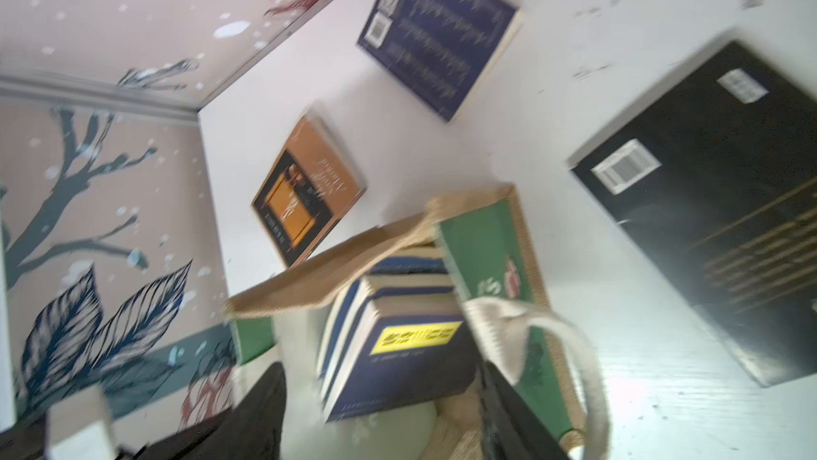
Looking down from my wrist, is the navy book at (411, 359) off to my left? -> no
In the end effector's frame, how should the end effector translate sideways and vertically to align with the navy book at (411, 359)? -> 2.6 centimeters right / 16.9 centimeters down
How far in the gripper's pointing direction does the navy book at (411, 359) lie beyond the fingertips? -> about 13.9 centimeters
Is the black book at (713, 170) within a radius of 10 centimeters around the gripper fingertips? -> no
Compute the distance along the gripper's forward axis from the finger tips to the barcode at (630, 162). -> about 20.7 centimeters
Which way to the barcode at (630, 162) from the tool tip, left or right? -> right
